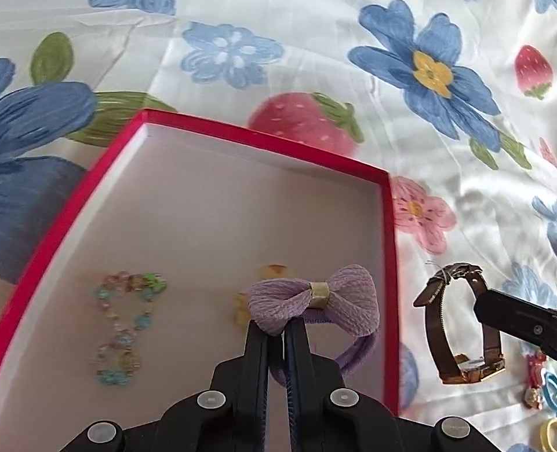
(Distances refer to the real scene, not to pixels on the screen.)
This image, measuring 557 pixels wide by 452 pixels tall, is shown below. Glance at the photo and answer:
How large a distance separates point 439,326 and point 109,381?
0.169 meters

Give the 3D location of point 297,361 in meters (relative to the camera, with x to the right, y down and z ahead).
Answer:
(0.005, 0.037, 0.093)

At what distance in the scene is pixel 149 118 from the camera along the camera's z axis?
27.6cm

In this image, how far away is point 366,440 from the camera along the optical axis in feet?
0.206

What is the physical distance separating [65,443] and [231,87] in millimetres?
341

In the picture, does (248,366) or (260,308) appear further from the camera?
(260,308)

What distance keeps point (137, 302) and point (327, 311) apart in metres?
0.126

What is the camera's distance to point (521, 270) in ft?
1.006

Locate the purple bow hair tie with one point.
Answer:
[316, 300]

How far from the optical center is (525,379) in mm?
226

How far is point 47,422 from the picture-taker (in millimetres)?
138

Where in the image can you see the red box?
(50, 264)

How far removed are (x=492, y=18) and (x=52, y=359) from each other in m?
0.739

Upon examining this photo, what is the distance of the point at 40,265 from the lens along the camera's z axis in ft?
0.570

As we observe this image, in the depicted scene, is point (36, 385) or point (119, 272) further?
point (119, 272)

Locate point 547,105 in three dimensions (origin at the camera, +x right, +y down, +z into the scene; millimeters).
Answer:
(564, -260, 563)

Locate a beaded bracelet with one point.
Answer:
(121, 325)

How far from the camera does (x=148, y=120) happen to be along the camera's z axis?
0.912ft

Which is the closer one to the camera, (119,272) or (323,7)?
(119,272)

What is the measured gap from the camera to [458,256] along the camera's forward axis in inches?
11.48
